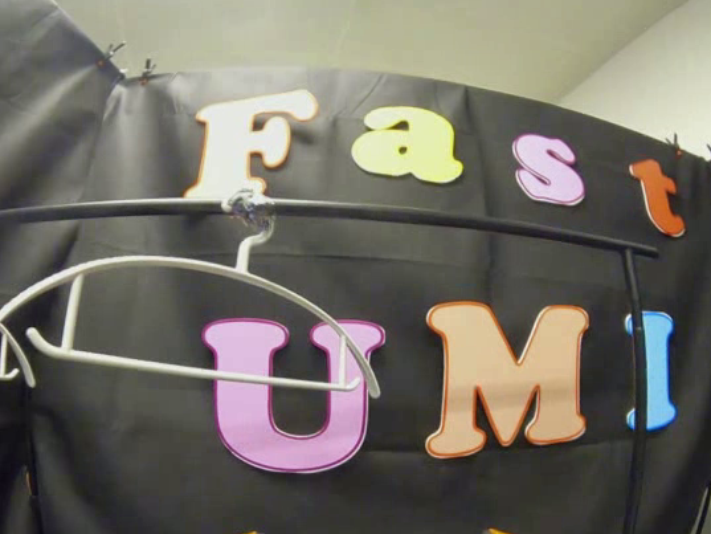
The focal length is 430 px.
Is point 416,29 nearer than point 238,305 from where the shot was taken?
No

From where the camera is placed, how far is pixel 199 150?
83.6 centimetres

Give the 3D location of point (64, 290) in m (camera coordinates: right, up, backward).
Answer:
(-0.542, -0.022, -0.657)

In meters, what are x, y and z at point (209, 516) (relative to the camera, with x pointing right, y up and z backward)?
(-0.249, -0.450, -0.552)

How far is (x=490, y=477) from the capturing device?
601 millimetres

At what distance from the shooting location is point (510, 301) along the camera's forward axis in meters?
0.709

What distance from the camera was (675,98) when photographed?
1115 millimetres

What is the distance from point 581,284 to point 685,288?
1.048 ft

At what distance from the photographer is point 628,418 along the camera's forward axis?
0.648m

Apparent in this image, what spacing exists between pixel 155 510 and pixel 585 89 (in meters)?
2.384

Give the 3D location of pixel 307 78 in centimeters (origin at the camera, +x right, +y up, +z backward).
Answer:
(-11.6, 52.8, -94.2)

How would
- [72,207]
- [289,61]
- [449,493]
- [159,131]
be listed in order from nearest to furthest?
[72,207] < [449,493] < [159,131] < [289,61]

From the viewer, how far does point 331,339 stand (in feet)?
2.259

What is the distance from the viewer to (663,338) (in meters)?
0.700

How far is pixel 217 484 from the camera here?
57.8 cm

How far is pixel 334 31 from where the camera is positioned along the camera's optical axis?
169.8cm

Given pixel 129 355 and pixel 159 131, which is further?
pixel 159 131

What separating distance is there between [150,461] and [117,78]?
100.4 cm

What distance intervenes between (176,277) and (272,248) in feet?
0.607

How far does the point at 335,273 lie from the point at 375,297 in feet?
0.270

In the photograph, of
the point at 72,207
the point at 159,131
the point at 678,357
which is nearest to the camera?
the point at 72,207

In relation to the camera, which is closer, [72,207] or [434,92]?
[72,207]

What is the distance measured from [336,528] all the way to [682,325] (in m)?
0.862
